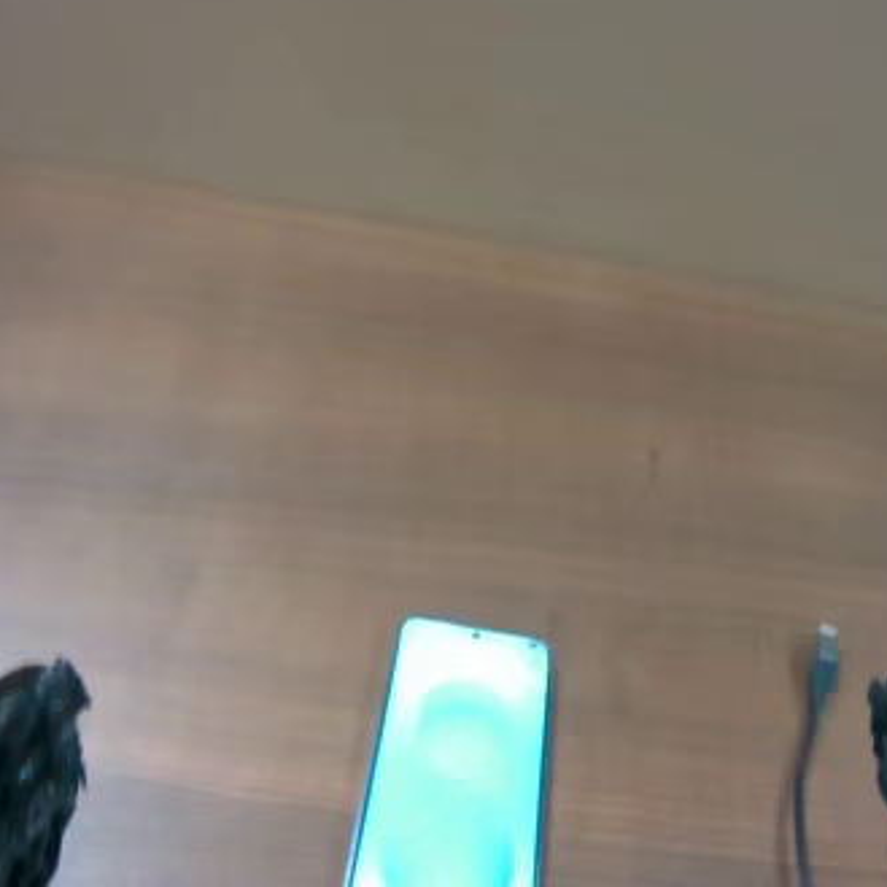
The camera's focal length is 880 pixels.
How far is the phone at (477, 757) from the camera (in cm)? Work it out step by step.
Real size ~ 6.9 cm
Opposite edges: (375, 751), (545, 761)
Apparent size = sqrt((545 - 375)**2 + (761 - 751)**2) = 170 px
Depth = focal length * real size / apparent size = 880 * 6.9 / 170 = 35.7 cm
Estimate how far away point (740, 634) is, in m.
0.42
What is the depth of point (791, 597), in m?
0.44
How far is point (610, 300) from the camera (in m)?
0.58
